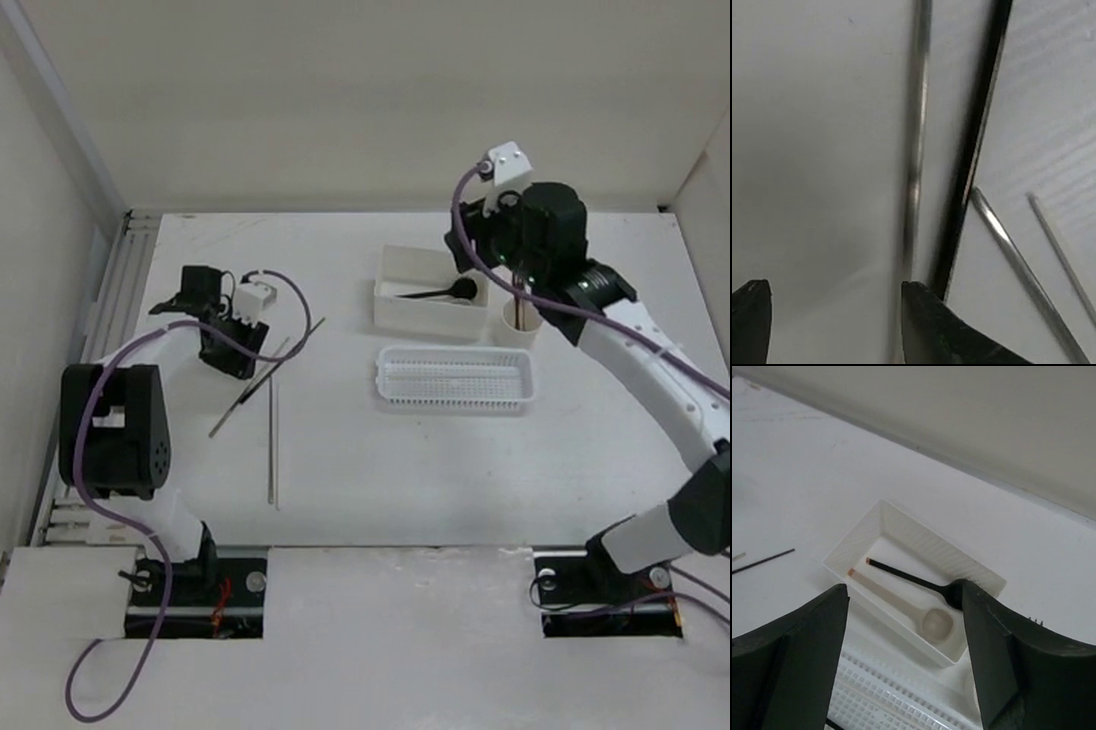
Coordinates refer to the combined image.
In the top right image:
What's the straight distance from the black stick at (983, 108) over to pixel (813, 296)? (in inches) 3.2 in
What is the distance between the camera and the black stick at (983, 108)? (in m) 0.157 m
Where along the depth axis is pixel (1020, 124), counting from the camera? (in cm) 16.1 cm
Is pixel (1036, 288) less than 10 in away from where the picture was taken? yes
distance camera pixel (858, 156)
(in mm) 158 mm
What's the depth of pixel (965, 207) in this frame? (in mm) 165 mm
